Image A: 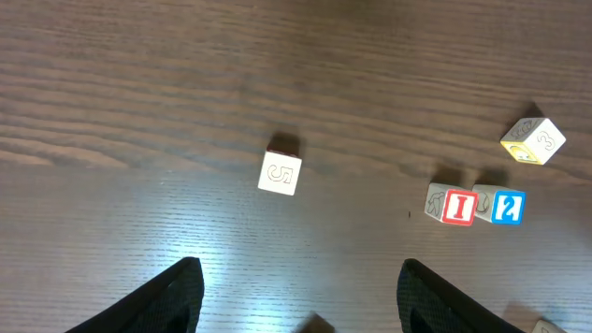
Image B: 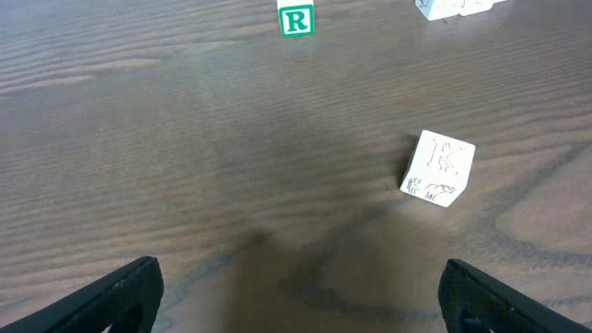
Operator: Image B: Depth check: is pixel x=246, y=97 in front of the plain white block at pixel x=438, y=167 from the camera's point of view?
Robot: no
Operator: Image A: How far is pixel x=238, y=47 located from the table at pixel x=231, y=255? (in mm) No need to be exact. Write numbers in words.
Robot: one hundred eighty-four millimetres
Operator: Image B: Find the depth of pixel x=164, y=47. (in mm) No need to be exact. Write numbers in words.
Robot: two hundred eighty-three millimetres
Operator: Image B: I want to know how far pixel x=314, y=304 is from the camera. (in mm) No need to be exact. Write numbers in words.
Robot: one hundred sixty-eight millimetres
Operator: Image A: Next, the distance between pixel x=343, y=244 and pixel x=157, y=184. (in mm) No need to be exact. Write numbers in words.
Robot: one hundred seventy-seven millimetres
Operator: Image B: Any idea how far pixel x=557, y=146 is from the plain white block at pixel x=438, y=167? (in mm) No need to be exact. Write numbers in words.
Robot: one hundred three millimetres
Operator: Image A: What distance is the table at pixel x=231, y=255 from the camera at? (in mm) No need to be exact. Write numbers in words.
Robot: two hundred seventy-eight millimetres
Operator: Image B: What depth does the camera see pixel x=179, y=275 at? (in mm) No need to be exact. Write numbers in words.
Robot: one hundred eighty-two millimetres
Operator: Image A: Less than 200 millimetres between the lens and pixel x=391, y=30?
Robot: no
